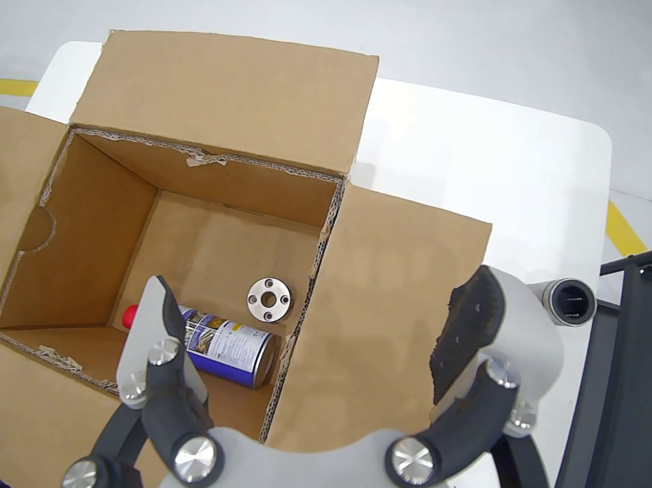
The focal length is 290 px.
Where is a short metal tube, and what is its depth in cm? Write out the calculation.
Location: (566, 301)
Opposite edges: (554, 280), (585, 323)
Span in the image = √((585 - 554)² + (323 - 280)²) = 53 px
Physical span ≈ 5.6 cm
Distance = focal length · physical span / span in the image = 290 · 5.6 / 53 = 30.6 cm
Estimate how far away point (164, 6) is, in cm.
137.0
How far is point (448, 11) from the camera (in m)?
1.22
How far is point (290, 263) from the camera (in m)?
0.40
